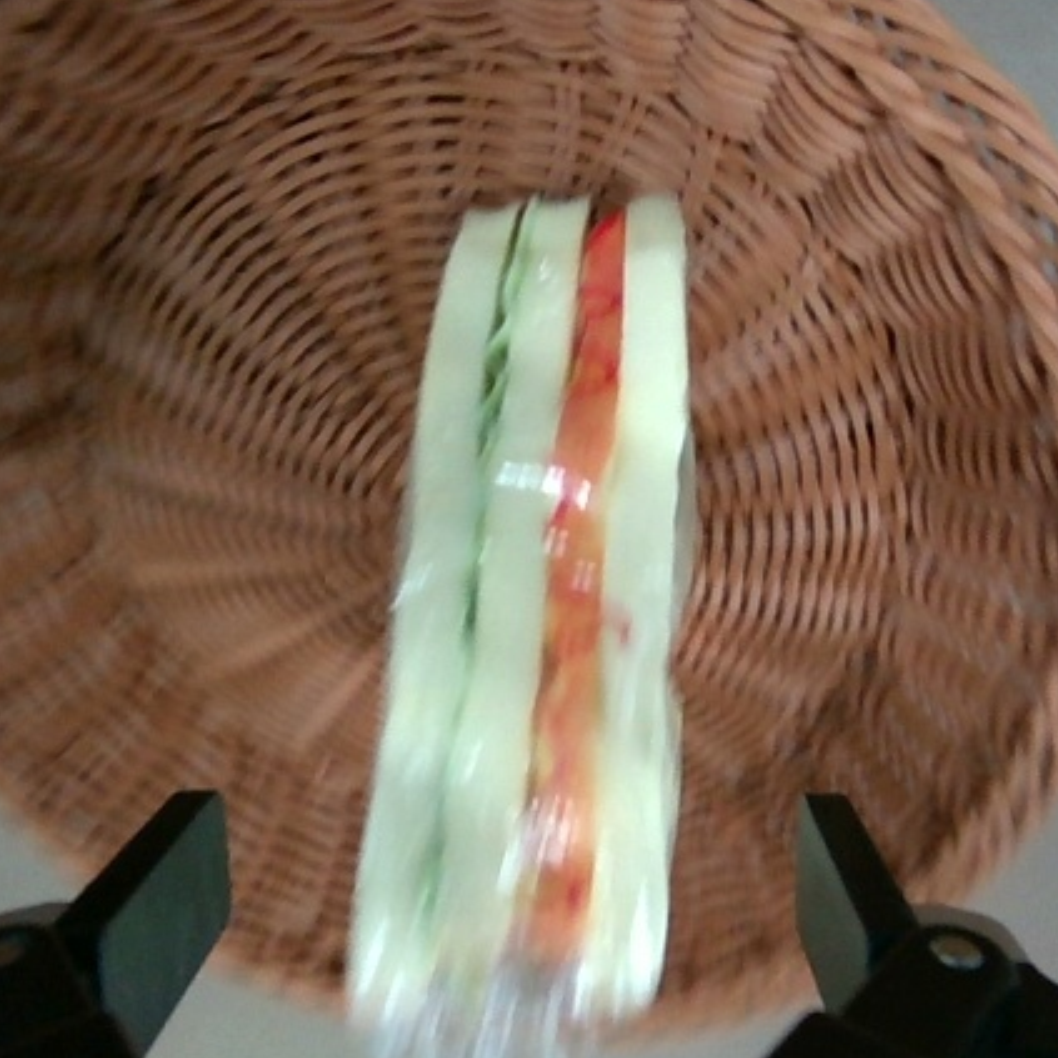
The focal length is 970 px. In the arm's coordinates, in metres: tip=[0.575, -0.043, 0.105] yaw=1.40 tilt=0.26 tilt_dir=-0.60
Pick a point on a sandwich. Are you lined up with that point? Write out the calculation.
Sandwich: at (536, 631)
Where the gripper would land: (520, 806)
Offset right in the image ≈ 0.001 m
Offset up in the image ≈ 0.027 m
Image right, in the arm's axes = (cos(yaw), sin(yaw)) = (cos(1.40), sin(1.40)) = (0.170, 0.985)
Image up, in the arm's axes = (-sin(yaw), cos(yaw)) = (-0.985, 0.170)
Move = offset right × image right + offset up × image up = 0.001 × (0.170, 0.985) + 0.027 × (-0.985, 0.170) = (-0.026, 0.006) m
Target = tip + move = (0.575, -0.043) + (-0.026, 0.006) = (0.549, -0.037) m
Length of the move = √((-0.026)² + 0.006²) = 0.027 m
Lined up (within 0.02 m)? 0.027 ≥ 0.02, so no
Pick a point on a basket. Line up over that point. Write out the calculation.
Basket: at (88, 386)
Where the gripper would land: (520, 806)
Offset right in the image ≈ -0.127 m
Offset up in the image ≈ 0.043 m
Image right, in the arm's axes = (cos(yaw), sin(yaw)) = (cos(1.40), sin(1.40)) = (0.170, 0.985)
Image up, in the arm's axes = (-sin(yaw), cos(yaw)) = (-0.985, 0.170)
Move = offset right × image right + offset up × image up = -0.127 × (0.170, 0.985) + 0.043 × (-0.985, 0.170) = (-0.064, -0.118) m
Target = tip + move = (0.575, -0.043) + (-0.064, -0.118) = (0.511, -0.161) m
Length of the move = √((-0.064)² + (-0.118)²) = 0.134 m
Already lined up (within 0.02 m)? 0.134 ≥ 0.02, so no
